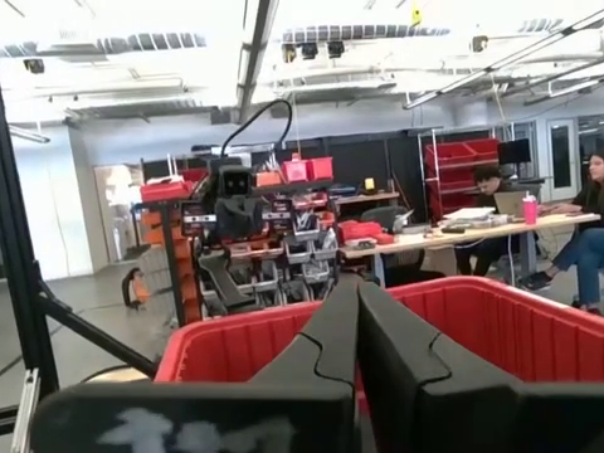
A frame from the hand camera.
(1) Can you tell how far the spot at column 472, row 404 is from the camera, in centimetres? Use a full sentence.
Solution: The depth of the spot at column 472, row 404 is 4.3 cm.
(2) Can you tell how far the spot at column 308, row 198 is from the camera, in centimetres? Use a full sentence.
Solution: The depth of the spot at column 308, row 198 is 234.6 cm.
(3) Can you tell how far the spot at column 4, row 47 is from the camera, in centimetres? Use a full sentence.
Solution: The depth of the spot at column 4, row 47 is 315.9 cm.
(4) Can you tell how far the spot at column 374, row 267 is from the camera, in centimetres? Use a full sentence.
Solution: The depth of the spot at column 374, row 267 is 263.0 cm.
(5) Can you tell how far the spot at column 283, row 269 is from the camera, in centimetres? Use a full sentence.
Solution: The depth of the spot at column 283, row 269 is 236.6 cm.
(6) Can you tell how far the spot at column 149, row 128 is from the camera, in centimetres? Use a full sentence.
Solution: The depth of the spot at column 149, row 128 is 504.3 cm.
